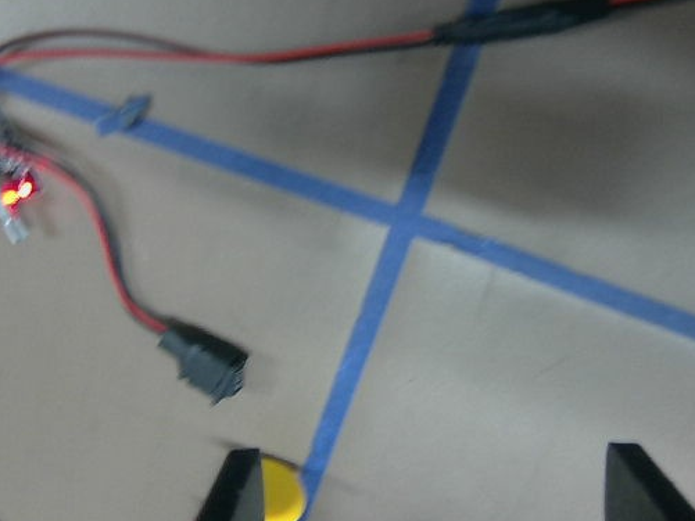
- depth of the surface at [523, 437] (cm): 27
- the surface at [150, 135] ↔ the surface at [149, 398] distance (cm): 12
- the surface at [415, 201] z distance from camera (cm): 25
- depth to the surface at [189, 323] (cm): 28
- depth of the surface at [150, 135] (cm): 26
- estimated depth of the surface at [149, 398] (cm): 30
